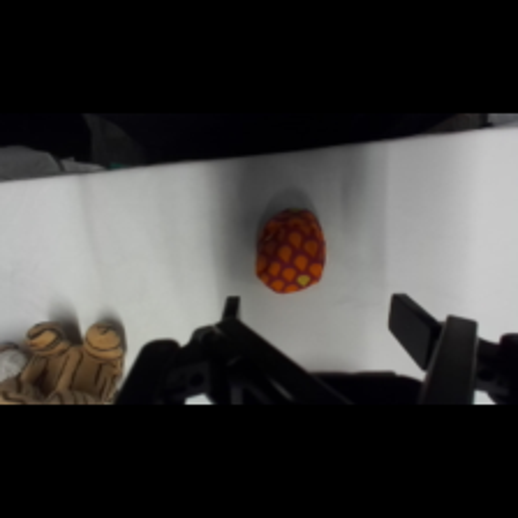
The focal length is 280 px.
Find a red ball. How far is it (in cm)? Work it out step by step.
Position in the image: (290, 250)
Opposite edges: (291, 209), (291, 292)
Size in the image = 292 - 209 = 83 px
Real size ≈ 6.8 cm
Distance from the camera = focal length · real size / size in the image = 280 · 6.8 / 83 = 22.9 cm
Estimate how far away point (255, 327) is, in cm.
28.2
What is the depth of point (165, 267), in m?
0.269
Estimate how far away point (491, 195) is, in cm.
26.0
